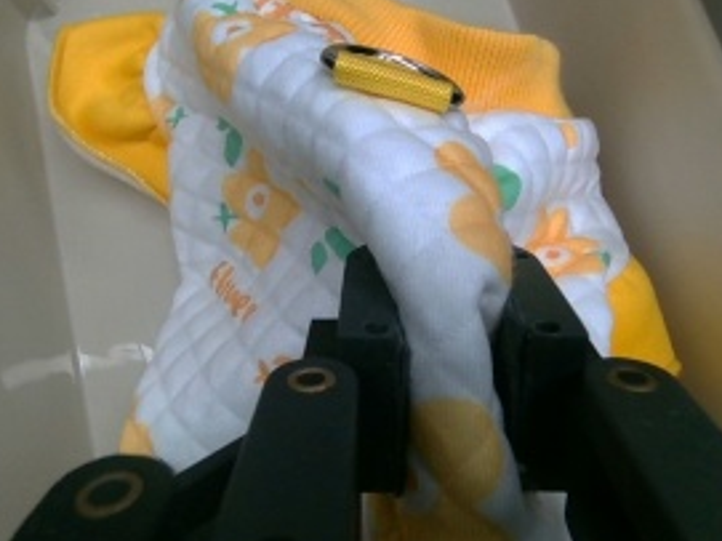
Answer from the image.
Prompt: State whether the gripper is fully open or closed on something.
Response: Closed on some fabric

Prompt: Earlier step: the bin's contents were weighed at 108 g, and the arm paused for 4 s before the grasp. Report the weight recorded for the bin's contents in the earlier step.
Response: 108 g

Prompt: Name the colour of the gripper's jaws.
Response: The gripper's jaws are black.

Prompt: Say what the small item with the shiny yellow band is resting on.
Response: The patterned quilted fabric

Prompt: If I drew a straight line from the gold clip at [390, 73] to the spot at [502, 6], how long would it be?
Response: approximately 15.0 cm

